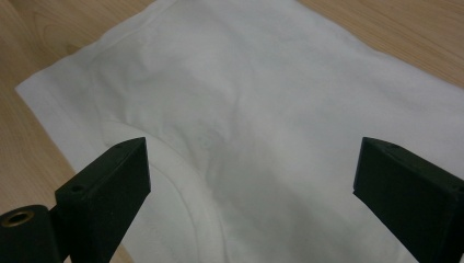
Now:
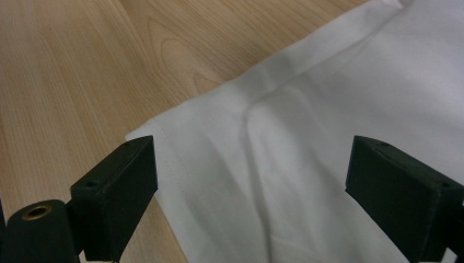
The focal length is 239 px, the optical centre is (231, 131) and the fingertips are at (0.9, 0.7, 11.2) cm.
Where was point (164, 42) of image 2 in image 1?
[46, 27]
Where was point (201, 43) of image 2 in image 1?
[74, 25]
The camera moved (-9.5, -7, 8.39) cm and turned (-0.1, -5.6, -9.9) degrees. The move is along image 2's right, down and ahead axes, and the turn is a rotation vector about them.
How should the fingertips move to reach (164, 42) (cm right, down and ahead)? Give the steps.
In image 1: (46, 27)
Lens distortion: small
Corrected for the turn = (46, 27) rotated by (0.1, 5.6, 9.9) degrees = (99, 7)
Shift in x = 99 - 164 = -65 px
Pixels from centre = 99 - 231 = -132 px
Depth = (focal length * move right - pixels from centre * move ahead) / shift = (239 * (-9.5) - (-132) * 8.39) / (-65) = (-2270.5 - (-1107.48)) / (-65) = -1163.02 / (-65) = 17.9 cm
Right of the camera = (x - centre x) * depth / focal length = (164 - 231) * 17.9 / 239 = -5.0 cm
Down from the camera = (y - centre y) * depth / focal length = (42 - 131) * 17.9 / 239 = -6.7 cm
Offset = (right, down, depth) - fingertips = (-5.0, -6.7, 17.9) - (0.9, 0.7, 11.2) = (-5.9, -7.4, 6.7) cm
Would closing now pinch that exact spot? no
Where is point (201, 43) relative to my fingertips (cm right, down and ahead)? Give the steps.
In image 1: (74, 25)
Lens distortion: small
Corrected for the turn = (74, 25) rotated by (0.1, 5.6, 9.9) degrees = (124, 8)
Shift in x = 124 - 201 = -77 px
Pixels from centre = 124 - 231 = -107 px
Depth = (focal length * move right - pixels from centre * move ahead) / shift = (239 * (-9.5) - (-107) * 8.39) / (-77) = (-2270.5 - (-897.73)) / (-77) = -1372.77 / (-77) = 17.8 cm
Right of the camera = (x - centre x) * depth / focal length = (201 - 231) * 17.8 / 239 = -2.2 cm
Down from the camera = (y - centre y) * depth / focal length = (43 - 131) * 17.8 / 239 = -6.6 cm
Offset = (right, down, depth) - fingertips = (-2.2, -6.6, 17.8) - (0.9, 0.7, 11.2) = (-3.1, -7.3, 6.6) cm
Would closing now pinch that exact spot? no
